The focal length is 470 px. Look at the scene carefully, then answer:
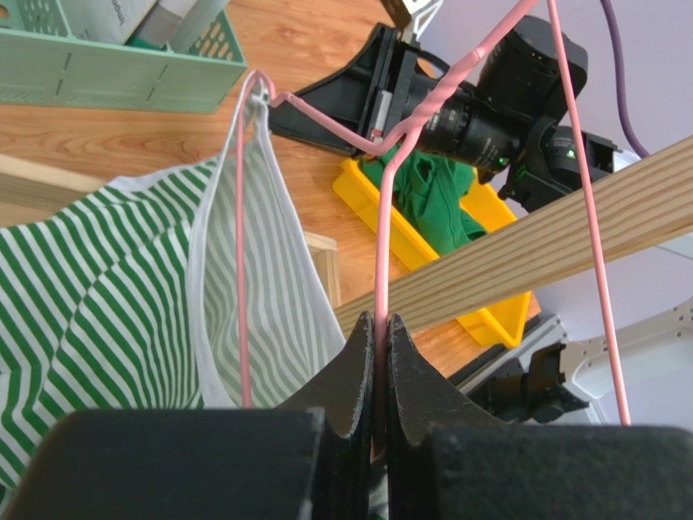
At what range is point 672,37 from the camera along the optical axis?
2.260 ft

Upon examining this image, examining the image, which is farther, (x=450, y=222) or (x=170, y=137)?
(x=450, y=222)

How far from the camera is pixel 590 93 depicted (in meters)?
0.784

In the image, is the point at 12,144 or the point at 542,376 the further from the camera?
the point at 542,376

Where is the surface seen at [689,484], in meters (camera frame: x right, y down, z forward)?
(0.023, 0.015, 0.029)

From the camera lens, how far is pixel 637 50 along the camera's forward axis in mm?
725

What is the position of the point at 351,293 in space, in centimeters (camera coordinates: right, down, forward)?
(0.8, 4.3, 59.9)

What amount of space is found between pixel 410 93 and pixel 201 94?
268 mm

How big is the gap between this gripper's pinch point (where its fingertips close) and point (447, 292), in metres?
0.212

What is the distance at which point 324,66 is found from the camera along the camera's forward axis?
72.9cm

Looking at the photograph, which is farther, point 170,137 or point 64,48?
point 170,137

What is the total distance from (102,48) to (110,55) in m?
0.012

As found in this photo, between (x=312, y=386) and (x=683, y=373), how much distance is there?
90.3 centimetres

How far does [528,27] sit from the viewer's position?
1.049ft

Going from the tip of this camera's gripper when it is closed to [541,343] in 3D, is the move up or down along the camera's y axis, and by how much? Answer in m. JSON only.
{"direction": "down", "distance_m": 0.132}

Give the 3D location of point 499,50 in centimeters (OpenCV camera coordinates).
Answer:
(11.1, -15.2, 33.2)

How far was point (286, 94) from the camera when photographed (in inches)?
13.97

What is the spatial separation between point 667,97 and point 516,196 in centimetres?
54.0

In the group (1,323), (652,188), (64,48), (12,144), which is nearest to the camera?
(652,188)

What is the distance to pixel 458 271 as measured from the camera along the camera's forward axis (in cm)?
34.4

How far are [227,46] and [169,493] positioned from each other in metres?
0.551

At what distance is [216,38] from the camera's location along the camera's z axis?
1.706ft

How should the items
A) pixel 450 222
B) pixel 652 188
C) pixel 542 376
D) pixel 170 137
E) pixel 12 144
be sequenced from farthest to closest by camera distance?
1. pixel 450 222
2. pixel 542 376
3. pixel 170 137
4. pixel 12 144
5. pixel 652 188

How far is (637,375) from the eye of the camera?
0.519 m

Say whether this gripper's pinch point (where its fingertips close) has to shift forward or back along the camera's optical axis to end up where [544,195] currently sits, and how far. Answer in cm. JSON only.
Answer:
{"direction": "forward", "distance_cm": 21.3}

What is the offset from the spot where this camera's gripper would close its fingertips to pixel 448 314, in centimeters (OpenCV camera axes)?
(6.6, 2.1, 20.0)

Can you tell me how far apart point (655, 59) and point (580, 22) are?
0.477ft
